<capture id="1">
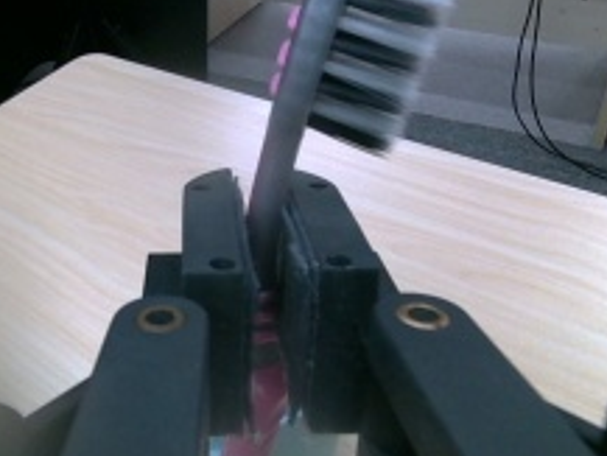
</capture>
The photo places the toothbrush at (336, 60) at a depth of 3 in.
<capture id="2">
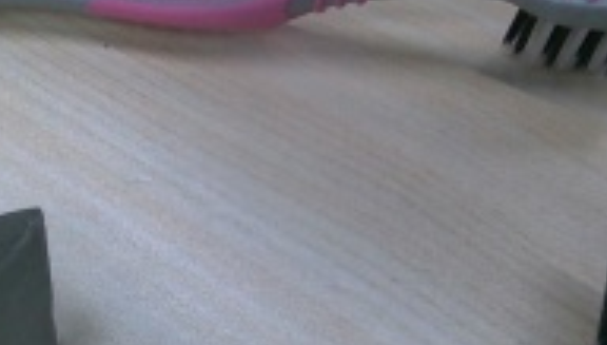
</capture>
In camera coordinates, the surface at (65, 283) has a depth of 4 in.
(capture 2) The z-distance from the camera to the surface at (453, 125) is 5 in.
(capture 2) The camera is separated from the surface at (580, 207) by 5 in.
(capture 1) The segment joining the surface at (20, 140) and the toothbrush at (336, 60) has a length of 19 in.
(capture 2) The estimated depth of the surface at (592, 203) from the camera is 5 in.
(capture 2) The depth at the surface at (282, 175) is 5 in.
